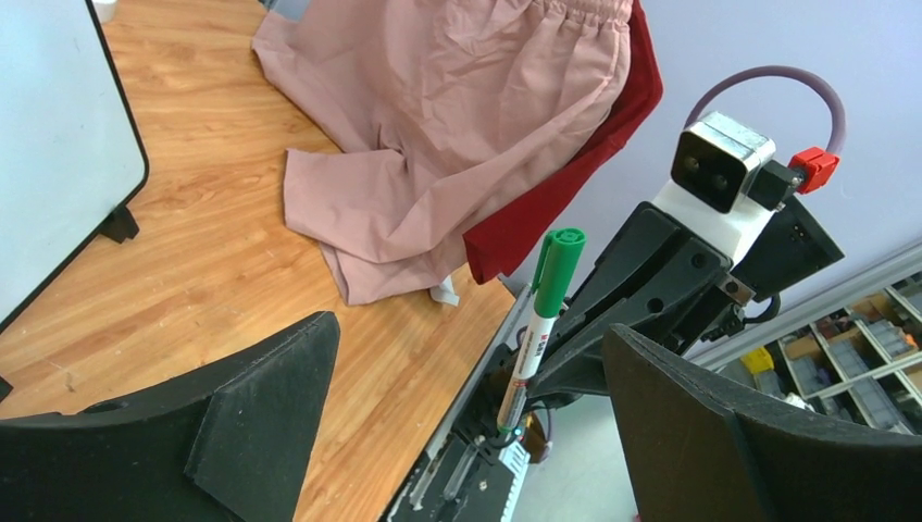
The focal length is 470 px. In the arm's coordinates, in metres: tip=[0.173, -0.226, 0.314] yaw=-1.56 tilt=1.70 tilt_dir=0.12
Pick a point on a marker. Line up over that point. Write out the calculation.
Marker: pixel (540, 325)
Going straight down, the gripper lands: below the picture
Offset right in the picture: about 0.046 m
Offset up in the picture: about 0.034 m
Picture right, in the arm's axes = (cos(yaw), sin(yaw)) = (cos(-1.56), sin(-1.56)) = (0.011, -1.000)
Picture up, in the arm's axes = (-sin(yaw), cos(yaw)) = (1.000, 0.011)
Move = offset right * picture right + offset up * picture up = 0.046 * (0.011, -1.000) + 0.034 * (1.000, 0.011) = (0.035, -0.046) m
New position = tip + move = (0.173, -0.226) + (0.035, -0.046) = (0.208, -0.272) m
Distance to move = sqrt(0.035^2 + (-0.046)^2) = 0.058 m
Lined up already (within 0.02 m)? 0.058 >= 0.02, so no
